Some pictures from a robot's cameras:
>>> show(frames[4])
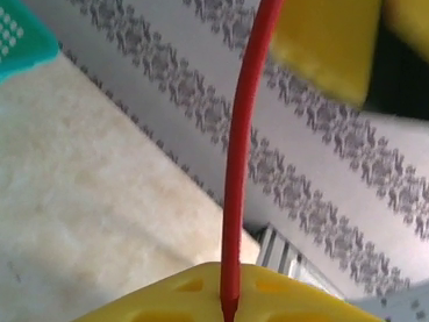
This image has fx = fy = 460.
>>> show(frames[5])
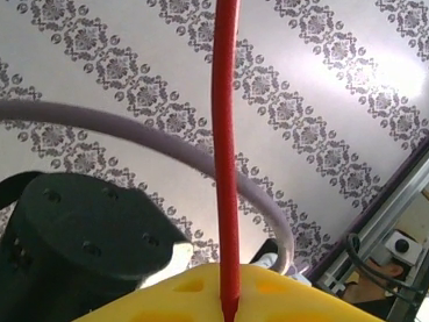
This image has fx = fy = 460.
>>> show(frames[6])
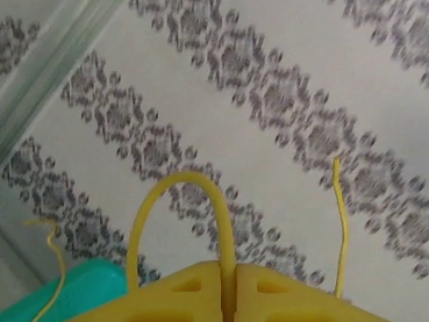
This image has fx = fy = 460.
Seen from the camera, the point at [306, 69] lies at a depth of 17.2 inches.
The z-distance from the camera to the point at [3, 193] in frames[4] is 18.2 inches.
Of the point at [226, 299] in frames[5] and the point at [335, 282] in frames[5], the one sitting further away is the point at [335, 282] in frames[5].
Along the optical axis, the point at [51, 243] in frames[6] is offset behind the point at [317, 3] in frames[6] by 5.3 inches.
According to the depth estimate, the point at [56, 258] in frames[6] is 21.9 inches from the camera.
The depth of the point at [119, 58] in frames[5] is 26.0 inches.
